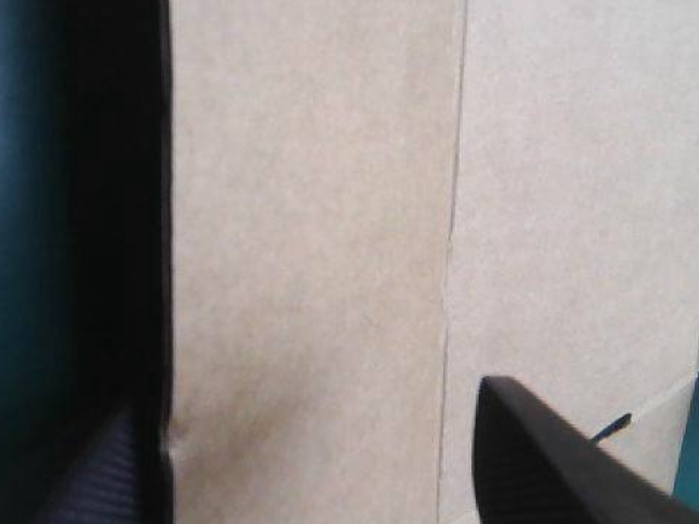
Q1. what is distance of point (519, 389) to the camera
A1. 11.4cm

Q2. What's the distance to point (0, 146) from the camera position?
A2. 10.2cm

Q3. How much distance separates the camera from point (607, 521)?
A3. 7.8cm

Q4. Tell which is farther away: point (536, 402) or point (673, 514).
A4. point (536, 402)

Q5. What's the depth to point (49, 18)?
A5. 10.2cm

